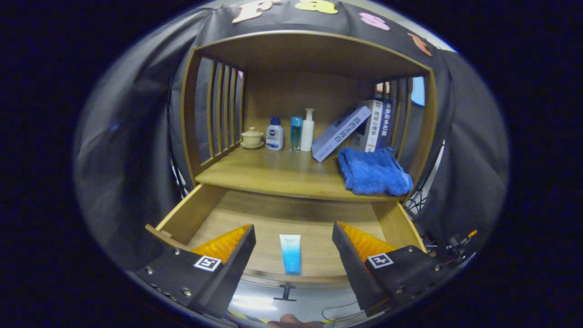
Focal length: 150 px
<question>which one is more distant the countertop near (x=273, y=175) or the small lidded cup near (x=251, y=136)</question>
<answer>The small lidded cup.</answer>
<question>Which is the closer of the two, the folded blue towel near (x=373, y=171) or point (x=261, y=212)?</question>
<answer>The folded blue towel near (x=373, y=171).</answer>
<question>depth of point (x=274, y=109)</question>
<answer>Approximately 55.8 cm.</answer>
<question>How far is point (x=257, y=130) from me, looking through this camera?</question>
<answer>Approximately 60.4 cm.</answer>
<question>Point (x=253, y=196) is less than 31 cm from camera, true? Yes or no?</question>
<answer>No.</answer>
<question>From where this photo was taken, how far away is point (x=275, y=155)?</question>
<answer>Approximately 50.5 cm.</answer>
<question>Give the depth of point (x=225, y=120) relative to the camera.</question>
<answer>Approximately 43.0 cm.</answer>
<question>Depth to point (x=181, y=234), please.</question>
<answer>Approximately 23.2 cm.</answer>
